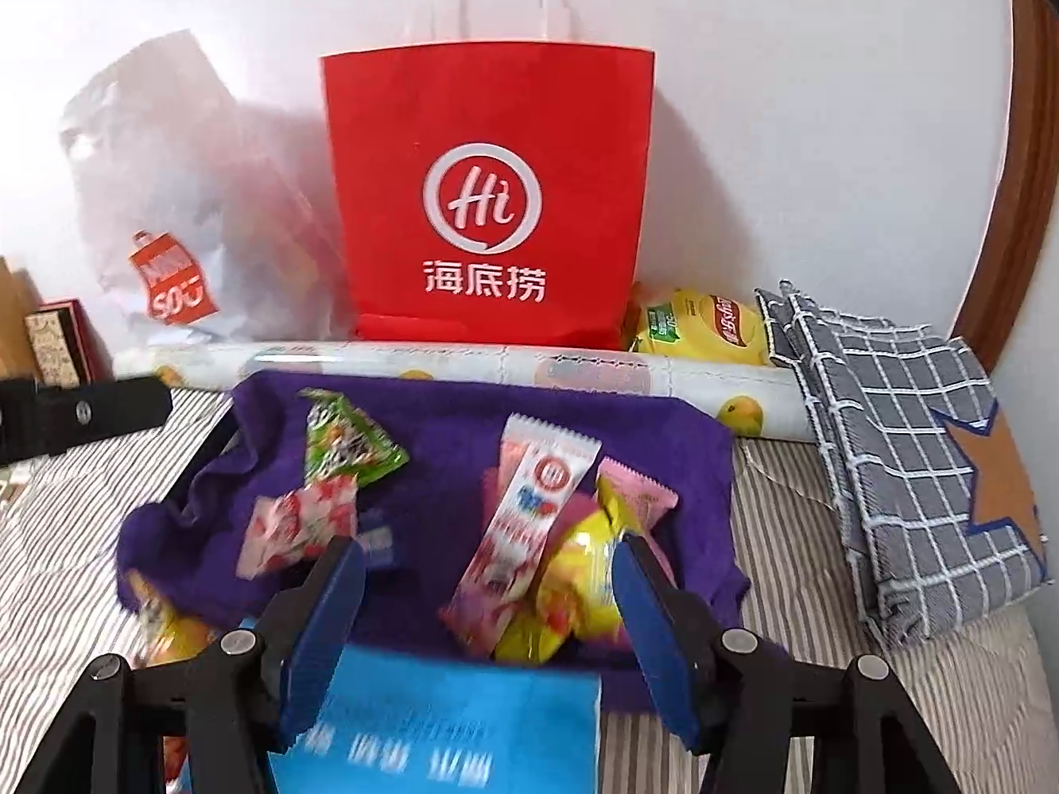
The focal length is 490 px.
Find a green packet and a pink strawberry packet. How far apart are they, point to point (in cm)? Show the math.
Green packet: pixel (349, 444), depth ≈ 30.1 cm
Pink strawberry packet: pixel (292, 517), depth ≈ 25.6 cm
Offset in the image plane ≈ 4.5 cm
Depth offset = 30.1 − 25.6 = 4.5 cm
Total distance = √(offset in the image plane² + depth offset²) = √(4.5² + 4.5²) = 6.4 cm
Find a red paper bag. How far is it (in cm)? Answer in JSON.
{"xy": [487, 201], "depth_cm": 32.2}
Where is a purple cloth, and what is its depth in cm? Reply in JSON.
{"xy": [447, 416], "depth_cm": 35.4}
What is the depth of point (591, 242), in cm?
32.5
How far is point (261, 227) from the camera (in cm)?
35.0
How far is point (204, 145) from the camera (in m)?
0.287
